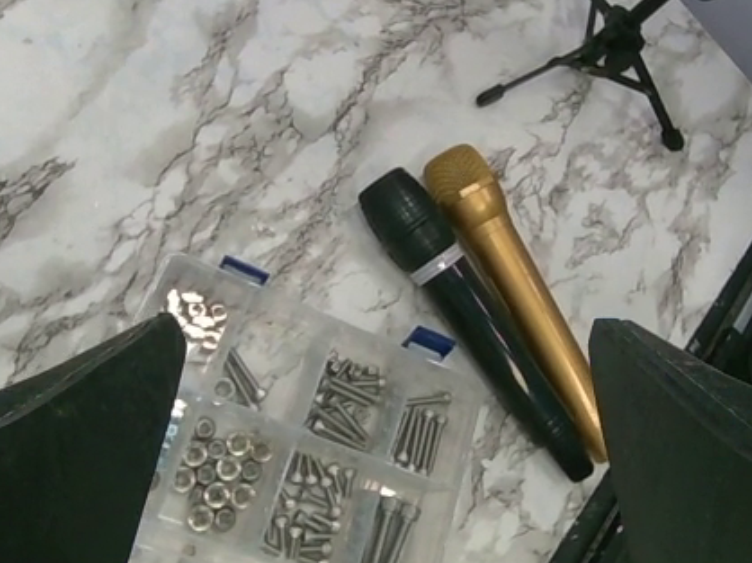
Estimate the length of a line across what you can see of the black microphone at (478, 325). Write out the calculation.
Actual size ≈ 23.2 cm
Edge pixels: (378, 180), (582, 477)
Size in the image = √((582 - 378)² + (477 - 180)²) = 360 px
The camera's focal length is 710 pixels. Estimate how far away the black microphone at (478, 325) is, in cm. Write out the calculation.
Distance from the camera = focal length × actual size / size in the image = 710 × 23.2 / 360 = 45.8 cm
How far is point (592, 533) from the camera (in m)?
0.470
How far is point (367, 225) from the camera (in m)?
0.470
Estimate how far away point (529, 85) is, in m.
0.573
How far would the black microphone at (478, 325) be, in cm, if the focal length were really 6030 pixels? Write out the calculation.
Distance from the camera = focal length × actual size / size in the image = 6030 × 23.2 / 360 = 388.6 cm
